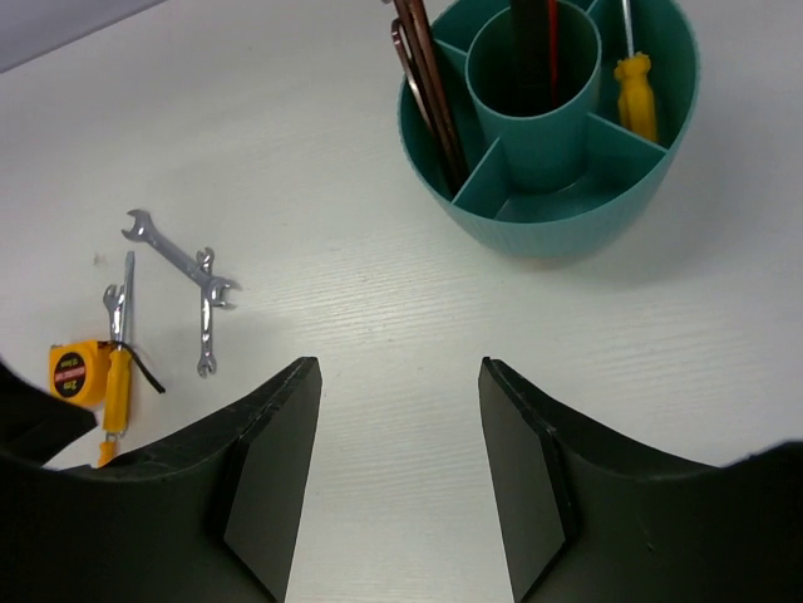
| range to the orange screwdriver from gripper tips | 8 inches |
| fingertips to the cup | 5 inches |
